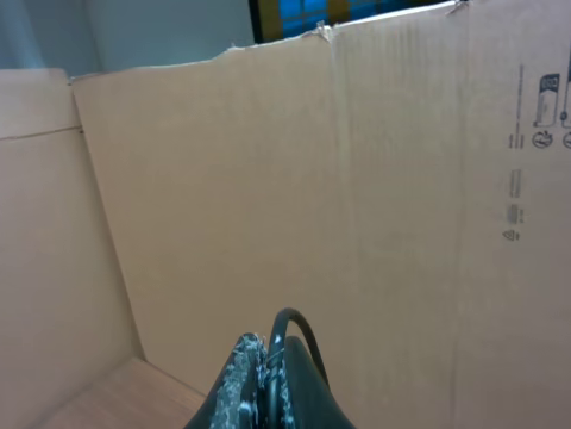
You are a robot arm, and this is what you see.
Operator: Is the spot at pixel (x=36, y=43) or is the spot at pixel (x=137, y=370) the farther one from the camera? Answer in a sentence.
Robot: The spot at pixel (x=36, y=43) sits farther back.
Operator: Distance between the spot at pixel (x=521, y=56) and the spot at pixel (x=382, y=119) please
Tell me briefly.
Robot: Around 145 millimetres, point to point.
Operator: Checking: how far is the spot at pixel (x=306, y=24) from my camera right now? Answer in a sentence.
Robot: The spot at pixel (x=306, y=24) sits about 2434 millimetres away.
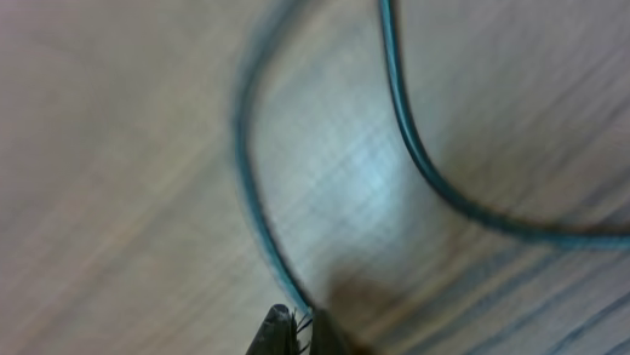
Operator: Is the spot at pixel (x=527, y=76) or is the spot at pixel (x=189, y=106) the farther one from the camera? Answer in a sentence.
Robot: The spot at pixel (x=189, y=106) sits farther back.
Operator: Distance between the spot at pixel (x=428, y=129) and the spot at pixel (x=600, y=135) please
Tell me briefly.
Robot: Around 48 millimetres, point to point.
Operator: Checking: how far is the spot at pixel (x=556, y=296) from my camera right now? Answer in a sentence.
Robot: The spot at pixel (x=556, y=296) sits about 116 millimetres away.
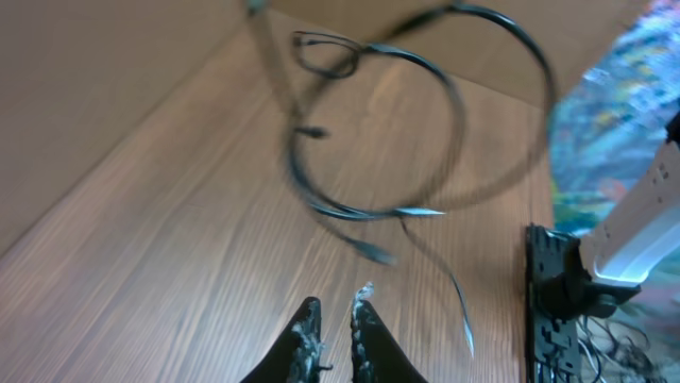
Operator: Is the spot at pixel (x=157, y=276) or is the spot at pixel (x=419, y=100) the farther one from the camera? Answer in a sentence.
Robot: The spot at pixel (x=419, y=100) sits farther back.
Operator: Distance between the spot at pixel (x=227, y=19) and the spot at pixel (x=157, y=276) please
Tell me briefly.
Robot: Around 601 millimetres, point to point.
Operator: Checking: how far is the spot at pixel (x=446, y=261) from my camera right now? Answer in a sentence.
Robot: The spot at pixel (x=446, y=261) sits about 585 millimetres away.
